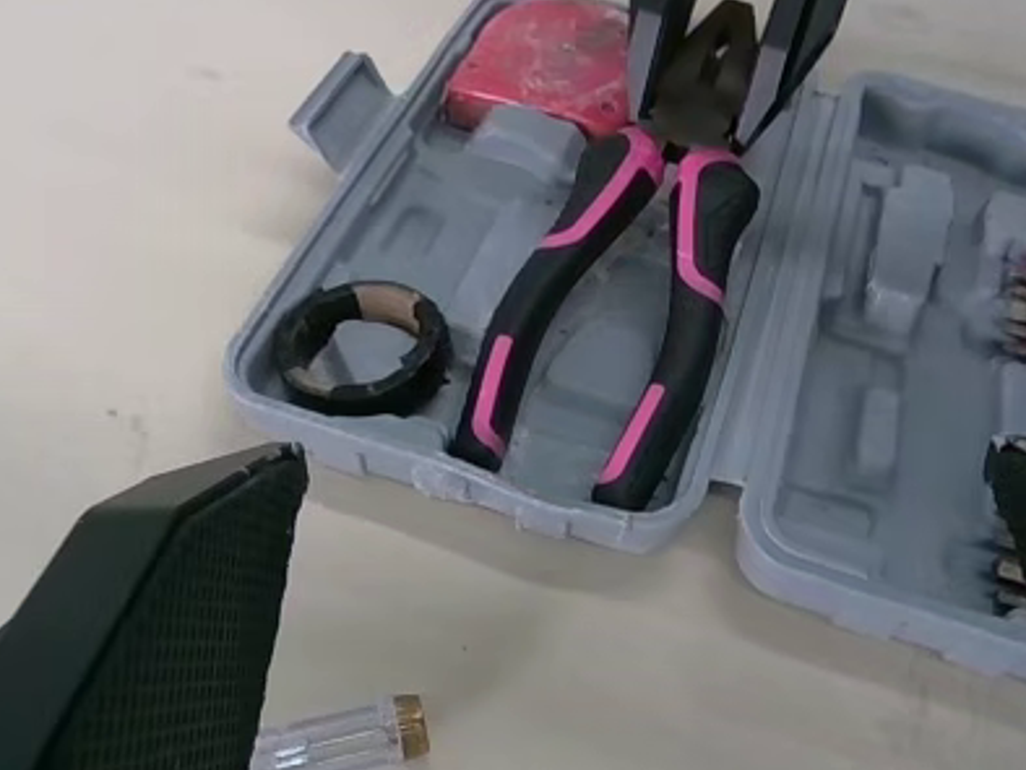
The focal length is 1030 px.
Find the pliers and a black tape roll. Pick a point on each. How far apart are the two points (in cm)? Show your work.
Pliers: at (704, 89), depth ~ 28.5 cm
Black tape roll: at (397, 305), depth ~ 26.8 cm
Offset in the image plane ~ 10.3 cm
Depth offset = 28.5 - 26.8 = 1.7 cm
Total distance = sqrt(offset in the image plane**2 + depth offset**2) = sqrt(10.3**2 + 1.7**2) = 10.4 cm
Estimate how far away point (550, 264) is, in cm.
26.3
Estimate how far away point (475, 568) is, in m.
0.243
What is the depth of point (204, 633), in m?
0.077
